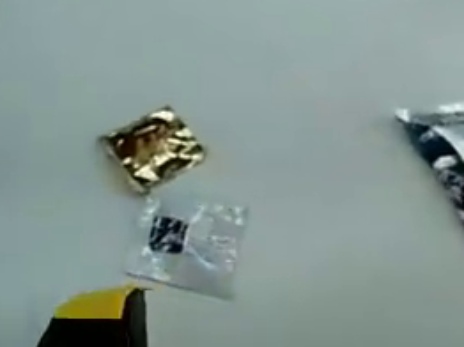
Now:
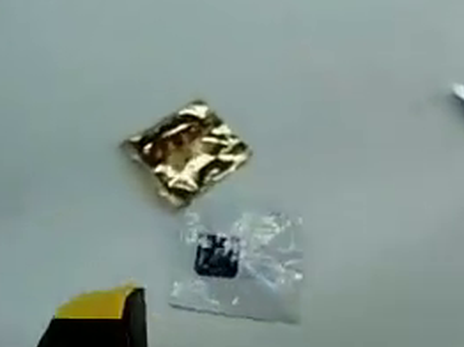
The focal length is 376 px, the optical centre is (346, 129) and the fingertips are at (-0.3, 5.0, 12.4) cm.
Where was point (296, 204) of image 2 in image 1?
[244, 200]
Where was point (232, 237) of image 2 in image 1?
[182, 221]
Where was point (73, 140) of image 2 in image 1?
[57, 133]
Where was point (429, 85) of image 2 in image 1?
[376, 108]
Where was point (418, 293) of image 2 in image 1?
[341, 286]
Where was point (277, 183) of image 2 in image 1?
[230, 182]
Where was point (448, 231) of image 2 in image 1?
[375, 236]
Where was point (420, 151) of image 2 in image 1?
[358, 165]
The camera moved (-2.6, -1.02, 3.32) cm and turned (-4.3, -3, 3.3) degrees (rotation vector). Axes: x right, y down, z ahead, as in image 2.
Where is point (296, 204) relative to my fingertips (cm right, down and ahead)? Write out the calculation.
Same point in image 1: (244, 200)
Lens distortion: too large to triangulate
Depth ≈ 20.4 cm
Right of the camera = (x - centre x) * depth / focal length = (296 - 346) * 20.4 / 376 = -2.7 cm
Down from the camera = (y - centre y) * depth / focal length = (204 - 129) * 20.4 / 376 = 4.1 cm
Offset = (right, down, depth) - fingertips = (-2.7, 4.1, 20.4) - (-0.3, 5.0, 12.4) = (-2.4, -0.9, 8.0) cm
Between the fingers? no
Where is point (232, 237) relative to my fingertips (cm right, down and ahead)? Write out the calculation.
Same point in image 1: (182, 221)
Lens distortion: too large to triangulate
Depth ≈ 18.3 cm
Right of the camera ≈ -5.9 cm
Down from the camera ≈ 5.6 cm
Offset = (right, down, depth) - fingertips = (-5.9, 5.6, 18.3) - (-0.3, 5.0, 12.4) = (-5.6, 0.6, 5.9) cm
Between the fingers? no
